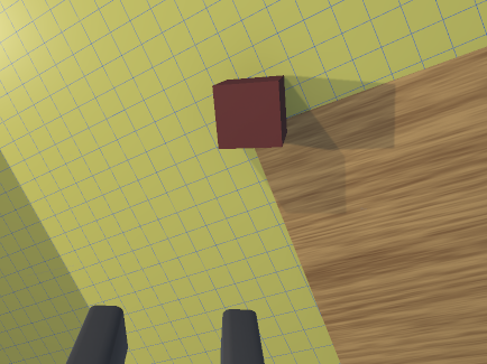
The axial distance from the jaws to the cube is 4in.
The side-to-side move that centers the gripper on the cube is 1in to the right.
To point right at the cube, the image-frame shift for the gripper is up.
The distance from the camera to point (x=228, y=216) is 10in.
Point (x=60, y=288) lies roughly 9in from the fingertips.
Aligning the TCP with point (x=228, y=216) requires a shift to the right.
